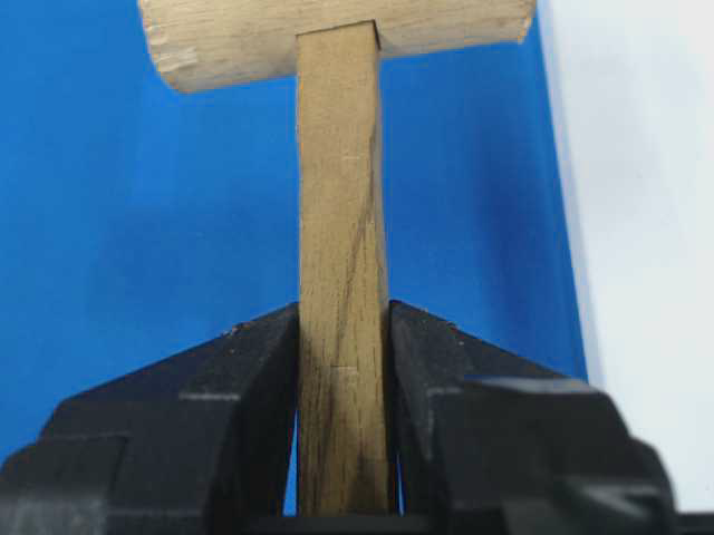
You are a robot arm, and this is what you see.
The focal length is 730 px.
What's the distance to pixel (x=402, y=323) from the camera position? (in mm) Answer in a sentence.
It's 123 mm away.
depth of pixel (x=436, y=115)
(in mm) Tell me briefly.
Depth: 327 mm.
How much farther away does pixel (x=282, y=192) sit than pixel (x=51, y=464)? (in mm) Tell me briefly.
Close to 239 mm.
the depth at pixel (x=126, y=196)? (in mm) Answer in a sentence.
That's 309 mm.
